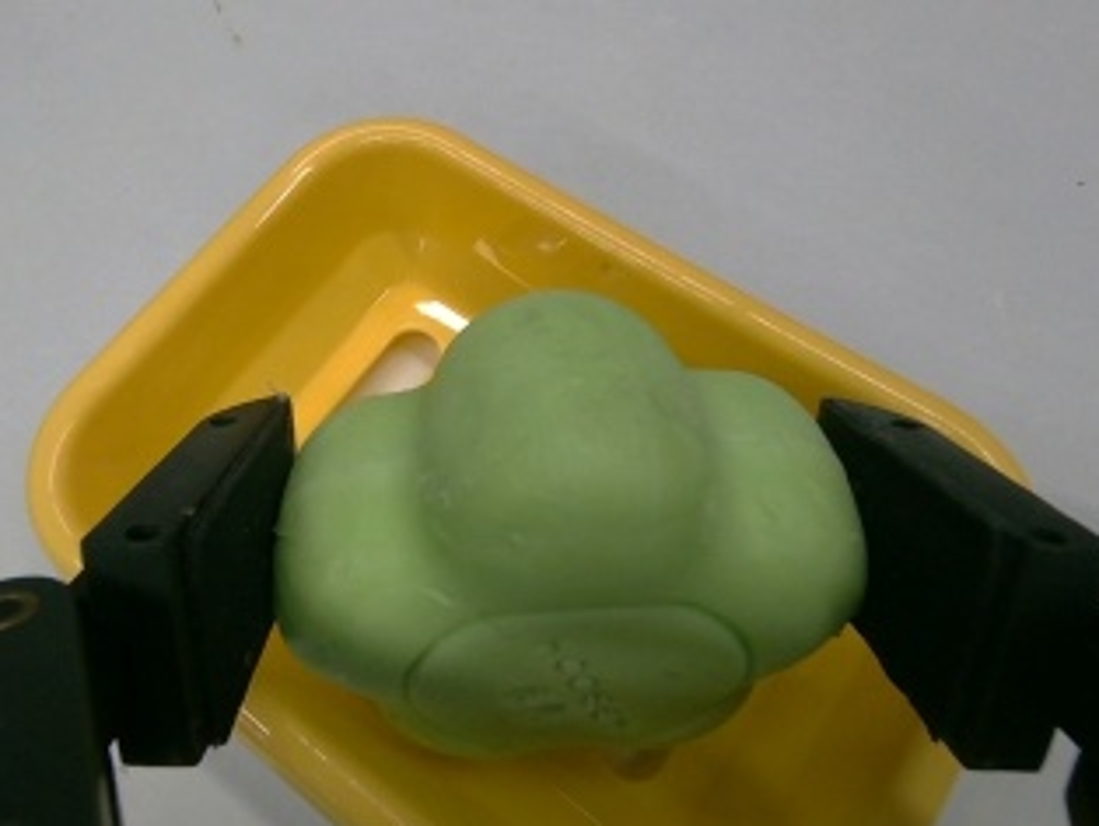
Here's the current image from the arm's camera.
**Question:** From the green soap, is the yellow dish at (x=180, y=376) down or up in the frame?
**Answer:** up

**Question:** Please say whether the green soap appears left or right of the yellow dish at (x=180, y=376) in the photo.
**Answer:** right

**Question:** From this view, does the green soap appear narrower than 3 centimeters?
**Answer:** no

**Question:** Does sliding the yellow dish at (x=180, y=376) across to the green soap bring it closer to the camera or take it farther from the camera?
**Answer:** closer

